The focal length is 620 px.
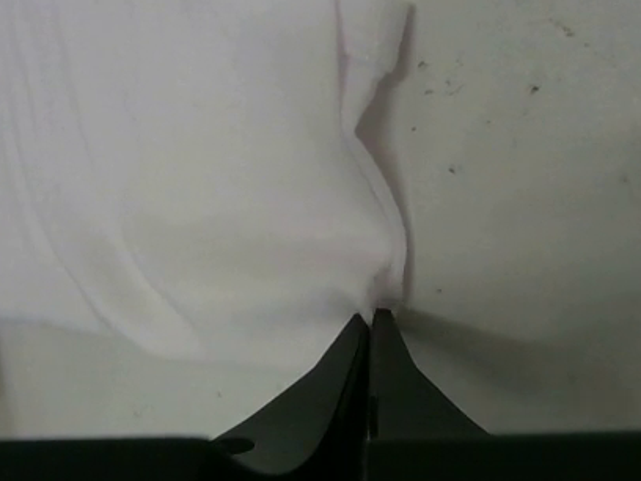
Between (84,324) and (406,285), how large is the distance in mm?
190

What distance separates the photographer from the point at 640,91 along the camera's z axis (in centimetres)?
9.7

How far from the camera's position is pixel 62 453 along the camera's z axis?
35mm

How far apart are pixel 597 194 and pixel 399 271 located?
5.1 cm

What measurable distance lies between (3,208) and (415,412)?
29.5 cm

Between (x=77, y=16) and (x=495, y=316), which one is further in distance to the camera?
(x=77, y=16)

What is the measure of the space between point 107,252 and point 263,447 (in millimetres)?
187

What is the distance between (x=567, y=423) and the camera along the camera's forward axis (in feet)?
0.391

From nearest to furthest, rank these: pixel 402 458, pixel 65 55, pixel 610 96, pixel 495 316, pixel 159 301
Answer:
pixel 402 458 → pixel 610 96 → pixel 495 316 → pixel 159 301 → pixel 65 55

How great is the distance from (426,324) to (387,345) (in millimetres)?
26

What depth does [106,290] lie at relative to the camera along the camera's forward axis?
0.808 ft

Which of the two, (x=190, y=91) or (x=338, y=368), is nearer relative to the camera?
(x=338, y=368)

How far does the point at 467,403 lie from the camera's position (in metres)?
0.137

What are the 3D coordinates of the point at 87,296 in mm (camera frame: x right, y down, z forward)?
(-93, 22, 259)

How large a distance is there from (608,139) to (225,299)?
0.411 feet

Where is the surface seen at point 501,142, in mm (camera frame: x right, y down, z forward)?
(35, -19, 118)

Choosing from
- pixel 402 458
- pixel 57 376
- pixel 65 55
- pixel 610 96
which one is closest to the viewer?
pixel 402 458

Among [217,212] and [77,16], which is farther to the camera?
[77,16]

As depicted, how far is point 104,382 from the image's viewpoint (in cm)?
28.9

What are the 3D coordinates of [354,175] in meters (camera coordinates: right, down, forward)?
(0.008, -0.015, 0.146)

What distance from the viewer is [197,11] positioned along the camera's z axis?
17.7cm

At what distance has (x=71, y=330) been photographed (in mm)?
303

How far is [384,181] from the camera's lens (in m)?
0.141
